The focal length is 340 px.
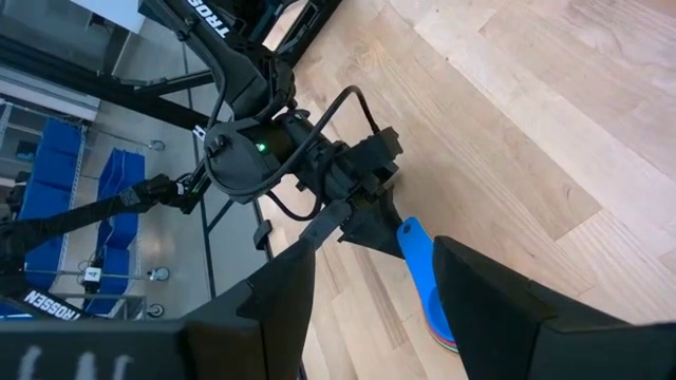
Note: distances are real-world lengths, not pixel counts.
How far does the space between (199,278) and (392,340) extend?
255.0 centimetres

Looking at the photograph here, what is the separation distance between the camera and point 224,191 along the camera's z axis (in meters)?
0.330

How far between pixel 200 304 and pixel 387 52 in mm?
2524

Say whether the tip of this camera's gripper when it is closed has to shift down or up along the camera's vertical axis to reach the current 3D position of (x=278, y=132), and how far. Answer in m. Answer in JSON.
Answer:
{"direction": "up", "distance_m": 0.080}

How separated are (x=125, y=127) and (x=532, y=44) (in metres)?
5.066

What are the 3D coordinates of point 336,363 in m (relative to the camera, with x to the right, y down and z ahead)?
(-0.003, 0.231, 0.458)

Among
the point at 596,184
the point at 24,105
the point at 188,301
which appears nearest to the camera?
the point at 596,184

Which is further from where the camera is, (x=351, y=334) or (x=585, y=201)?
(x=351, y=334)

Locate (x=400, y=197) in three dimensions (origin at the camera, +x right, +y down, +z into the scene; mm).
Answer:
(81, 7, 444)

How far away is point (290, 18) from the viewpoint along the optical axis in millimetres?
753

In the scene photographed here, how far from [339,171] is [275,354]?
306 millimetres

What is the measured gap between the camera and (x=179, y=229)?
10.299 ft

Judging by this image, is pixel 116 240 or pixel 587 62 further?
pixel 116 240

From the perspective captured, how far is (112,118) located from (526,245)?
5.356 m

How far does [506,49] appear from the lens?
1.266 ft

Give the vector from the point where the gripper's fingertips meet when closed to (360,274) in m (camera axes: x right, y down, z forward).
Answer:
(0.019, 0.093, 0.354)

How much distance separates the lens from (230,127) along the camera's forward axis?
12.55 inches

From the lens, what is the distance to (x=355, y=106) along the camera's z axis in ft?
1.795

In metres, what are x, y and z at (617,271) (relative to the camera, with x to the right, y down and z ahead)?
(0.228, 0.064, 0.275)

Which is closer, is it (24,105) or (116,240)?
(116,240)

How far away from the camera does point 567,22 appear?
346 millimetres

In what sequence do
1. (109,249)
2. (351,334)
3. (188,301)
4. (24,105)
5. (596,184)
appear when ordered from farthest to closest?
(24,105) → (109,249) → (188,301) → (351,334) → (596,184)

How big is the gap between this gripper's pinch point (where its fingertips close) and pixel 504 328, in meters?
0.048

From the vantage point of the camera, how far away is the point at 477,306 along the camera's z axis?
7.7 cm

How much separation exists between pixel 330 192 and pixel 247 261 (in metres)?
1.988

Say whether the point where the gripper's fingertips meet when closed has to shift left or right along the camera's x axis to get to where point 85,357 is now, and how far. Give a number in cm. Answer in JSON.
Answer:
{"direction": "left", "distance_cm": 3.8}

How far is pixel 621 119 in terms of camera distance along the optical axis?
296 millimetres
